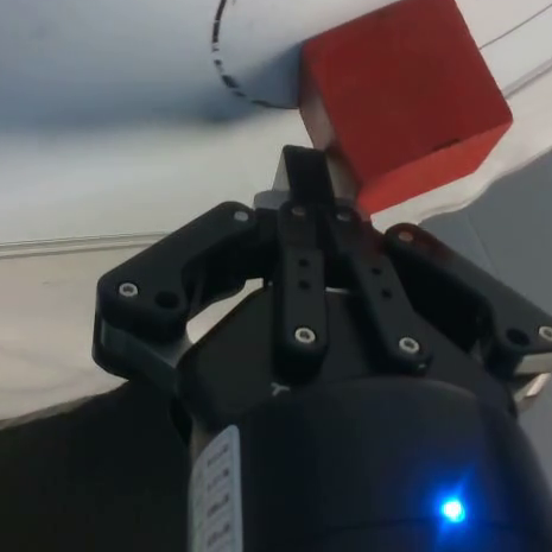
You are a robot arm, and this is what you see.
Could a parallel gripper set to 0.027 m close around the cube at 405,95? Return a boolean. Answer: false
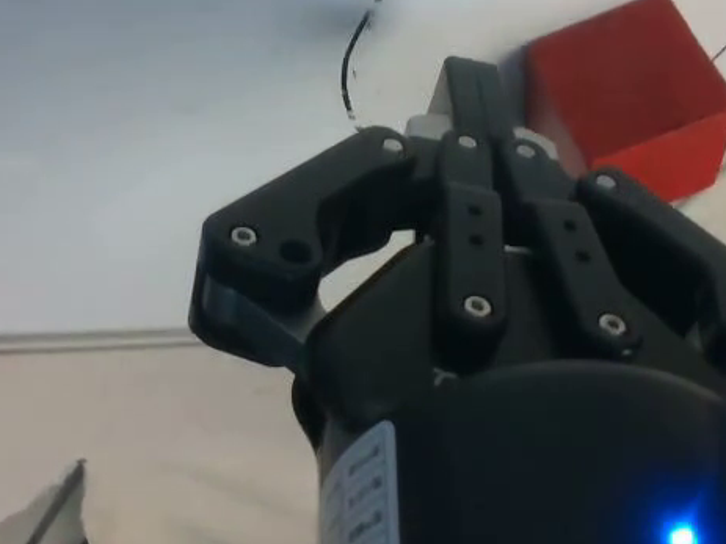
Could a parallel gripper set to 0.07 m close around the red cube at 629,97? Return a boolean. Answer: true
